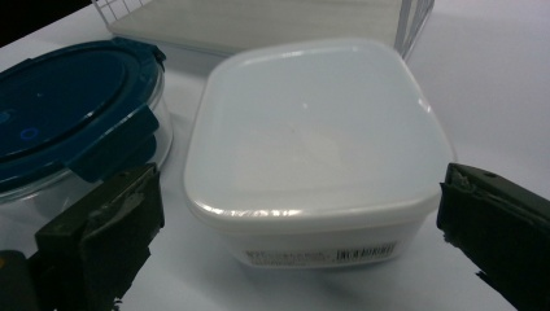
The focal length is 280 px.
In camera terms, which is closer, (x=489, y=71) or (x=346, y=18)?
(x=489, y=71)

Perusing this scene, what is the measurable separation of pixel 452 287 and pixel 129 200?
0.487 ft

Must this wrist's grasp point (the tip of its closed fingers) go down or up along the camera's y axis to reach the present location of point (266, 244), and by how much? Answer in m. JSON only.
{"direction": "down", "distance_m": 0.032}

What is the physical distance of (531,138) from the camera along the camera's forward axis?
18.7 cm

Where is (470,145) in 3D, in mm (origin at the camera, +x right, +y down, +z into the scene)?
(133, -6, 190)

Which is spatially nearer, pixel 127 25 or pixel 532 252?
pixel 532 252

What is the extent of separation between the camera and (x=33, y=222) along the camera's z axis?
0.199 meters

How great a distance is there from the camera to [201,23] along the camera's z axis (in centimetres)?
35.0

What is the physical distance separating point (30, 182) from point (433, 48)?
1.067 feet

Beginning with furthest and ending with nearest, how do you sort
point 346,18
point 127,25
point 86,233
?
point 127,25
point 346,18
point 86,233

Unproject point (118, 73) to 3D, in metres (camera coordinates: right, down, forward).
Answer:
(-0.102, -0.054, 0.183)

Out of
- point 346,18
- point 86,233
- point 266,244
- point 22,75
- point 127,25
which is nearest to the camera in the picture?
point 86,233

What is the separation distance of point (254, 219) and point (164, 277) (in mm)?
86

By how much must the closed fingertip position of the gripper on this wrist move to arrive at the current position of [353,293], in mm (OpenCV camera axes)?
(31, 63, 28)

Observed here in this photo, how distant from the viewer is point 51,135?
148 millimetres

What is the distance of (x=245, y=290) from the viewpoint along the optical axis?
14.9cm

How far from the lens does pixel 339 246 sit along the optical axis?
127mm

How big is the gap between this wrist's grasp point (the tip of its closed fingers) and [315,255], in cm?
4.7

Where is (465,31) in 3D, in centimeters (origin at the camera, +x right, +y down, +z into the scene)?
(19.2, -12.5, 28.2)

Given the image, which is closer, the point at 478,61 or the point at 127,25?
the point at 478,61

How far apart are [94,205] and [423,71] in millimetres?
267

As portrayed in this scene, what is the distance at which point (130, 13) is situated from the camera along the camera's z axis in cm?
41.3

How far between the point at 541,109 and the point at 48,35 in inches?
24.44

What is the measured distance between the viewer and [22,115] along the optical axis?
16.4 centimetres

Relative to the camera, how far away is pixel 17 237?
19.1cm

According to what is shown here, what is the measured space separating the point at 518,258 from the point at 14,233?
0.270 metres

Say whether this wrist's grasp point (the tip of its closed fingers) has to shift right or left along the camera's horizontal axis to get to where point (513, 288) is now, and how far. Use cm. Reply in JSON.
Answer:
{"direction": "right", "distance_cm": 4.6}
